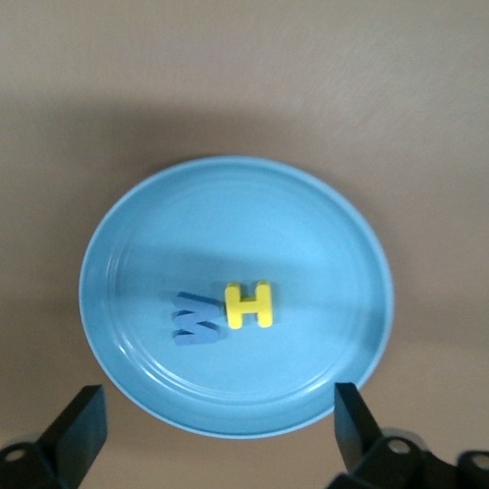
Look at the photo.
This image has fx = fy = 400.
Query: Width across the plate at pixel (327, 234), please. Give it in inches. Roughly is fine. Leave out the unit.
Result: 8
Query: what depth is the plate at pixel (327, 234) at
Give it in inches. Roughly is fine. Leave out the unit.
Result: 10
